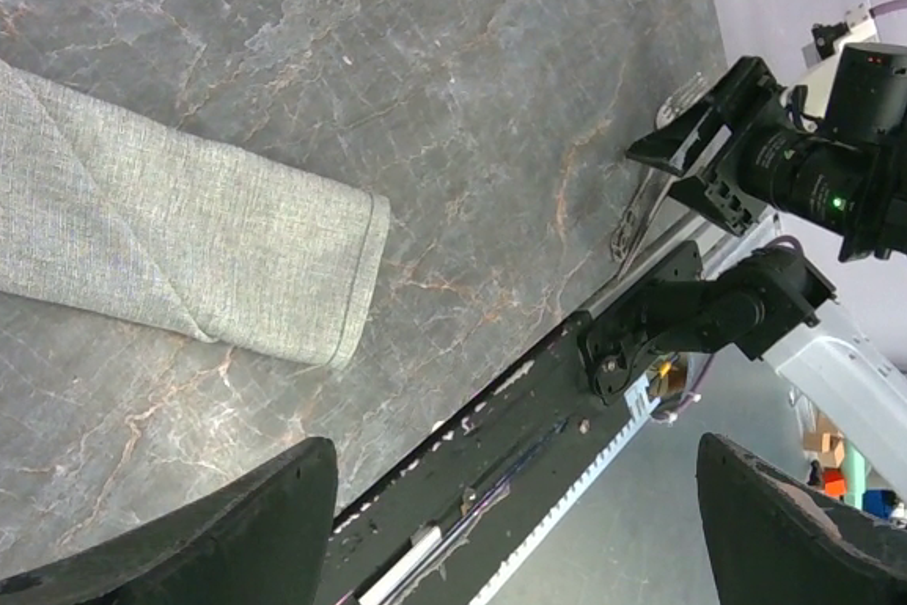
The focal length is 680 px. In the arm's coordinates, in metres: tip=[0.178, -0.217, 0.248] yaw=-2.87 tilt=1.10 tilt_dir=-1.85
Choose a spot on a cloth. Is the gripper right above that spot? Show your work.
Cloth: pixel (32, 194)
Where the gripper would land: (147, 391)
Offset right in the picture: about -0.048 m
Offset up in the picture: about 0.081 m
Picture right, in the arm's axes = (cos(yaw), sin(yaw)) = (cos(-2.87), sin(-2.87)) = (-0.963, -0.268)
Picture up, in the arm's axes = (-sin(yaw), cos(yaw)) = (0.268, -0.963)
Move = offset right * picture right + offset up * picture up = -0.048 * (-0.963, -0.268) + 0.081 * (0.268, -0.963) = (0.068, -0.065) m
Target = tip + move = (0.178, -0.217) + (0.068, -0.065) = (0.246, -0.282) m
Length of the move = sqrt(0.068^2 + (-0.065)^2) = 0.094 m
Lined up (within 0.02 m)? 0.094 >= 0.02, so no
